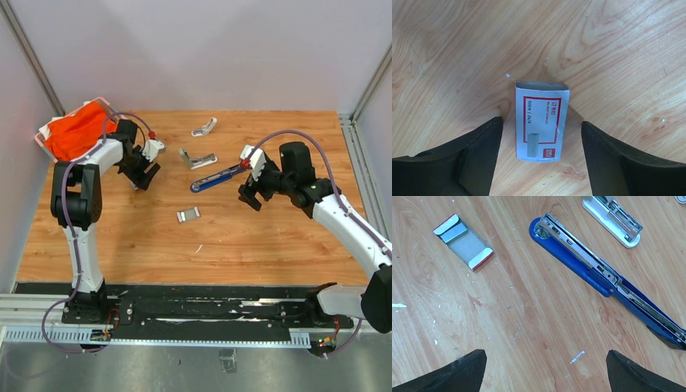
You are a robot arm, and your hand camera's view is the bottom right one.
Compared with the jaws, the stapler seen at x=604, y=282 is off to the right.
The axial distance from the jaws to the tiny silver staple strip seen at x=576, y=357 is 10 cm.
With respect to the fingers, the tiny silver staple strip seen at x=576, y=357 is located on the right.
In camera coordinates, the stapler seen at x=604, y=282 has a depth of 32 cm.
